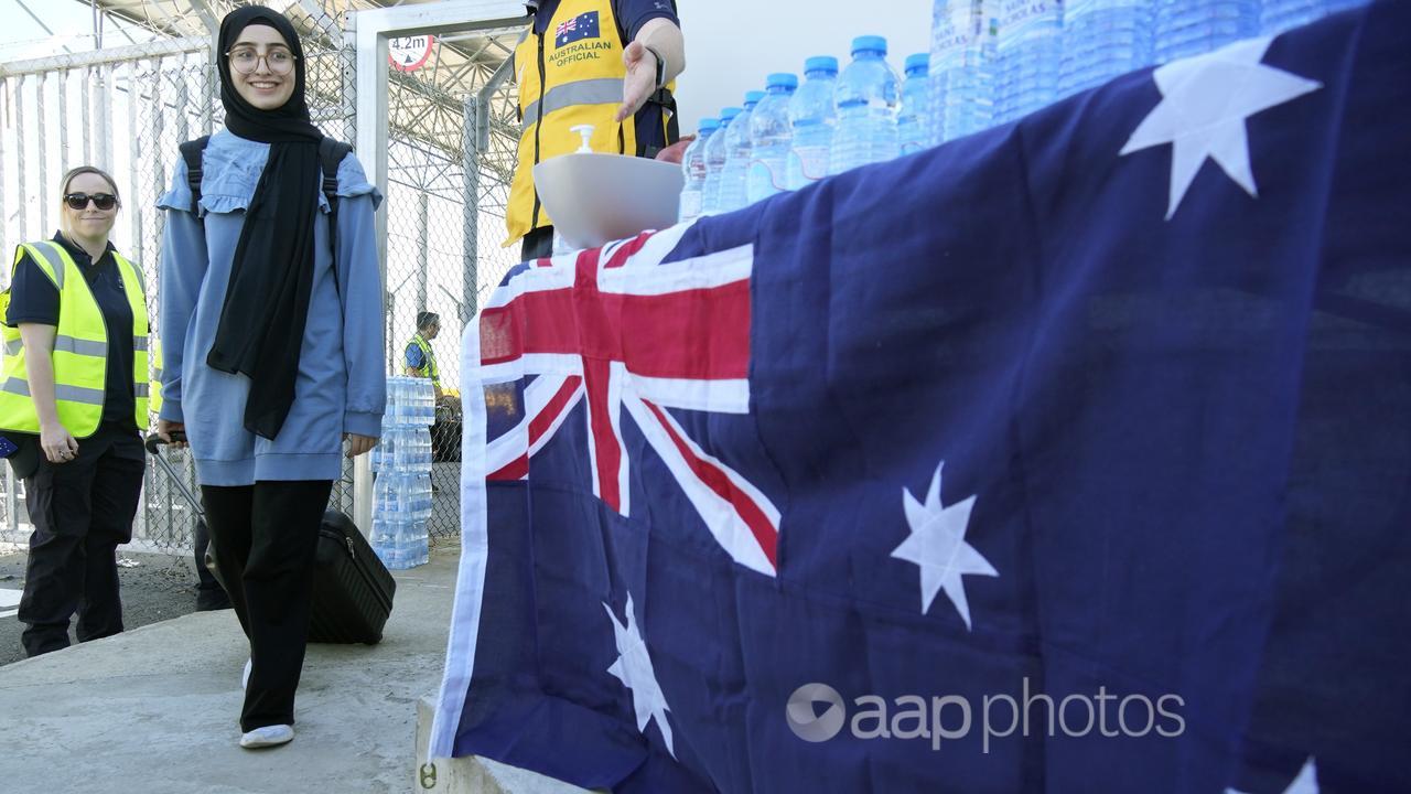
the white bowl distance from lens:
2.07 m.
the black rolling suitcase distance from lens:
3.26 m.
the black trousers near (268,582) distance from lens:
2.64 m.
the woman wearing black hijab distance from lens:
2.62 m.
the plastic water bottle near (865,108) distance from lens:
1.74 m.
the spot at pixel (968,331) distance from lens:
1.32 m.
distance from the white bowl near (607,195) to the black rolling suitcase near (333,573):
1.67 m.
